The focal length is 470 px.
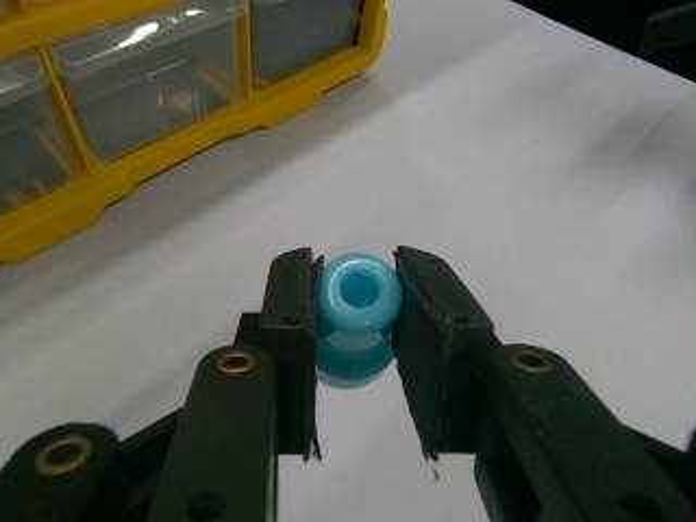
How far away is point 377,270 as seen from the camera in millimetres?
97

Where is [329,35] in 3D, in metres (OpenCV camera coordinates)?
(-0.015, -0.172, 0.359)

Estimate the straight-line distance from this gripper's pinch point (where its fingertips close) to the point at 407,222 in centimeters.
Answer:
20.7

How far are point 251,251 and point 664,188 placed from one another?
0.309 m

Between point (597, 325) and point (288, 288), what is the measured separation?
0.837 ft

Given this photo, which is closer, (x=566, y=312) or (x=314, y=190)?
(x=566, y=312)

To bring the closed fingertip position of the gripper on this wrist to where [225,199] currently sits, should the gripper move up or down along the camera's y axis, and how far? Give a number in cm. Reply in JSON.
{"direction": "up", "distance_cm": 4.8}

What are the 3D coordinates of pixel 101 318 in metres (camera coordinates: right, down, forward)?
(-0.132, 0.031, 0.241)

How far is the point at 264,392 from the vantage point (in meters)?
0.064

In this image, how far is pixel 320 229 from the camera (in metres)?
0.300

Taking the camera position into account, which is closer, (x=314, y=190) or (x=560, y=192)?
(x=314, y=190)

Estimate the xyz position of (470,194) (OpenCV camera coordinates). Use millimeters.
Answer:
(85, -46, 339)

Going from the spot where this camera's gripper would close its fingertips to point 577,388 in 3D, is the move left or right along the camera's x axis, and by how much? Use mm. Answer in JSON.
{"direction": "right", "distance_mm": 32}

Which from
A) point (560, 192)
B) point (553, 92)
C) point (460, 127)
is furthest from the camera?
point (553, 92)

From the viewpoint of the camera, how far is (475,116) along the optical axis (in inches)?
15.53

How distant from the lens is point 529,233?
324mm

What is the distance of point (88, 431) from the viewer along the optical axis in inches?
2.29

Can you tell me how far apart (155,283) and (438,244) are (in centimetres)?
17.4

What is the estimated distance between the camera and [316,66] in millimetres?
365

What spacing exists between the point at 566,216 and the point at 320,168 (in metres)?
0.173

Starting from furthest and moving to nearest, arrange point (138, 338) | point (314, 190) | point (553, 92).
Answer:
point (553, 92) → point (314, 190) → point (138, 338)

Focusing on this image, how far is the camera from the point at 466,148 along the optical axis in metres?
0.369

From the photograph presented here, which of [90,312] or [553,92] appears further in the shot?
[553,92]

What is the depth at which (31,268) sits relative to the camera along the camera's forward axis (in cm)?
25.2

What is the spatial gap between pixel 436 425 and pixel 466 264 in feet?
0.757

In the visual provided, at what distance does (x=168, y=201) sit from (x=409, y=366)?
0.818ft

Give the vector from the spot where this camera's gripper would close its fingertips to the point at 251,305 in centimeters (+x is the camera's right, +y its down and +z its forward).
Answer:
(-5.3, 1.7, 14.6)
